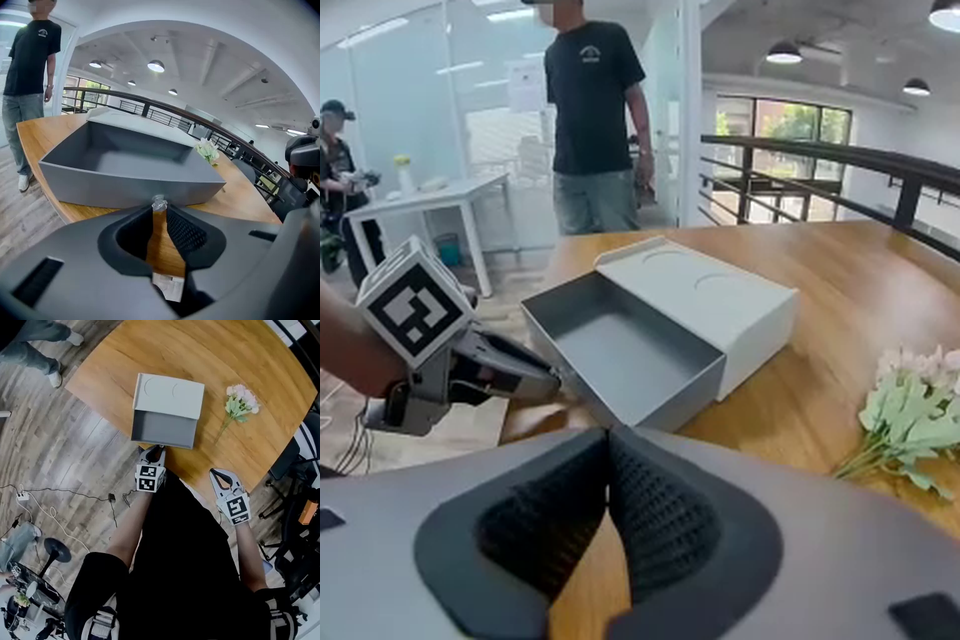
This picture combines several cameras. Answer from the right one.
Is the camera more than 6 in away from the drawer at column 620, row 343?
Yes

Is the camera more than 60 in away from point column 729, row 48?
Yes

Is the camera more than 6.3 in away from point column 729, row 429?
Yes

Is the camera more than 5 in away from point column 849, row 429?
Yes

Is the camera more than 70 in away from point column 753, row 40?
Yes

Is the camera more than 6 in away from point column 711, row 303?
Yes

